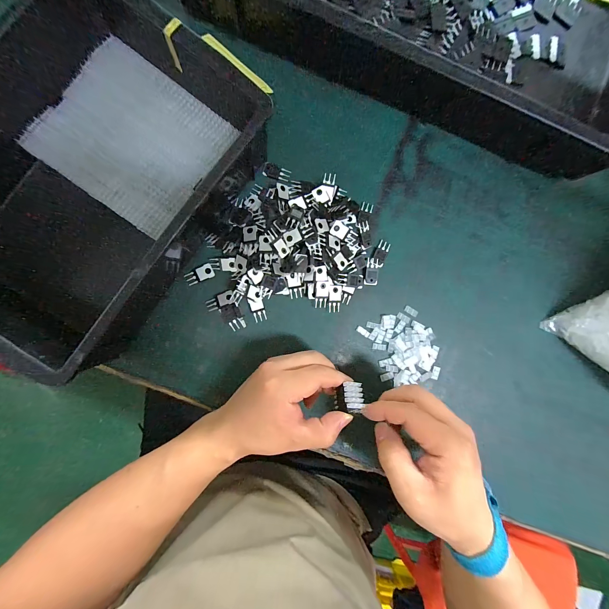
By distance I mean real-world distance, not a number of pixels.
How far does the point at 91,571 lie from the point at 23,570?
47 millimetres

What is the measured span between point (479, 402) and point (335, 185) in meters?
0.948

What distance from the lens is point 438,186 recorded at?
0.328 meters

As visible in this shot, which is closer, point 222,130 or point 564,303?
point 222,130

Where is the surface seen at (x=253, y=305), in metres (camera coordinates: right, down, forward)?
(-0.057, 0.001, 0.295)

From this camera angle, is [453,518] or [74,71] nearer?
[453,518]

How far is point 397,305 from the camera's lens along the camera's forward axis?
318 millimetres

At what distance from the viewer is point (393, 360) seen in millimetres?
313

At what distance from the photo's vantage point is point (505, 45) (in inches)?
12.97

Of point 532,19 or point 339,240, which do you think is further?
point 532,19

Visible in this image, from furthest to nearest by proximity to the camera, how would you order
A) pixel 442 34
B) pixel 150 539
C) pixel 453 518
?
pixel 442 34, pixel 150 539, pixel 453 518

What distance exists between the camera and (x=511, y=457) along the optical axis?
882 millimetres

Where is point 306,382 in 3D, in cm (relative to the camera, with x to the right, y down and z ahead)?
(0.2, 6.9, 23.3)

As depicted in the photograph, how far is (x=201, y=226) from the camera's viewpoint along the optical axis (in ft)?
0.937

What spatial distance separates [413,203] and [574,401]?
834 mm

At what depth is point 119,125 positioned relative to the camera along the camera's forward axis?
262 mm

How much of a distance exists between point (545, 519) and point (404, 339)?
101.6cm

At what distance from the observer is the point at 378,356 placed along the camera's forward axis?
1.027 feet

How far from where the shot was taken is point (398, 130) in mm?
326

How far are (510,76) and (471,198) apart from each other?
0.157 metres

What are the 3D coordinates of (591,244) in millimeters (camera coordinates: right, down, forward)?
(376, -79, 347)

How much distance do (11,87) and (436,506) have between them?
49.2 centimetres

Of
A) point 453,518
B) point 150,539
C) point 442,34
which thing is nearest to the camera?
point 453,518
